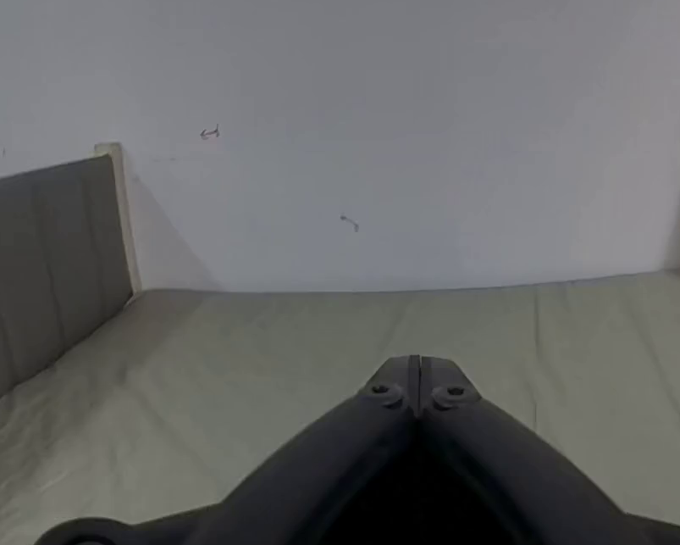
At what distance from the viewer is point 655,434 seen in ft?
1.762

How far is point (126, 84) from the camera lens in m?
1.088

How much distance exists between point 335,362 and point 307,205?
0.425m

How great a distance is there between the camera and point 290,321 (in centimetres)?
102.2

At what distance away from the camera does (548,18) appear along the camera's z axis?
0.898 meters

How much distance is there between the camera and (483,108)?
0.995 m

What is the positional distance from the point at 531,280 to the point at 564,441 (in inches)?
24.27

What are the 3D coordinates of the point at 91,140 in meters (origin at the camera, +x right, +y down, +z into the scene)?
(-0.673, -0.310, 1.151)

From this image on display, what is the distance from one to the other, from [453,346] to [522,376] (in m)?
0.154

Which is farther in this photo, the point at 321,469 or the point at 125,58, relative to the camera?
the point at 125,58

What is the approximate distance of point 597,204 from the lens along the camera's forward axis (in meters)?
1.035

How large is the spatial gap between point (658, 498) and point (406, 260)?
2.594 feet

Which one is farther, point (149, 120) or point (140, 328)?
point (149, 120)

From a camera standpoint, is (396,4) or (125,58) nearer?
(396,4)

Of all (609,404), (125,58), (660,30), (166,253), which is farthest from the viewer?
(166,253)

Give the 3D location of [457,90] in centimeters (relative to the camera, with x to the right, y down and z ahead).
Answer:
(25.9, -40.2, 98.8)

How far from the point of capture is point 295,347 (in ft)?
3.009

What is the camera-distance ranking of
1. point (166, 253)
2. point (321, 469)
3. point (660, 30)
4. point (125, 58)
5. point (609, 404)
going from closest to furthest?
point (321, 469)
point (609, 404)
point (660, 30)
point (125, 58)
point (166, 253)

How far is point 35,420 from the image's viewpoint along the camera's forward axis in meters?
0.674

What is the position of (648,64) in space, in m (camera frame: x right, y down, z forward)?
(0.730, -0.466, 0.896)

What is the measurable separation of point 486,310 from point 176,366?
623 millimetres

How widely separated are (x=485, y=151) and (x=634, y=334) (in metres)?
0.520

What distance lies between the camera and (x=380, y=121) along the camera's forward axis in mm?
1037
